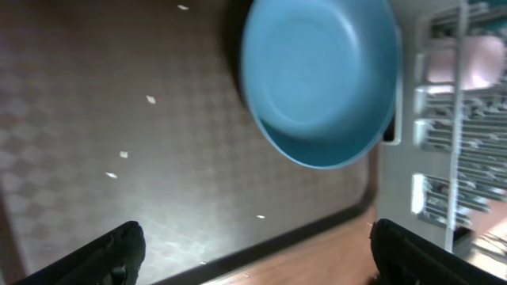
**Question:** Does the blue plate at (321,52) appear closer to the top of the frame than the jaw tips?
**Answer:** Yes.

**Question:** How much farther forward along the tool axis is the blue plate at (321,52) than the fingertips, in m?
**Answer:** Along the tool axis, the blue plate sits beyond the tool tip by 0.246 m.

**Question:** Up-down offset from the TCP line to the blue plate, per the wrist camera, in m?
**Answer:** In the wrist view, the vertical jog that puts the tool tip in line with the blue plate is 0.035 m up.

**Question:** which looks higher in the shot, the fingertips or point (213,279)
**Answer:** The fingertips are higher in the shot.

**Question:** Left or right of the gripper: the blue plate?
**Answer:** The blue plate is positioned to the gripper's right.

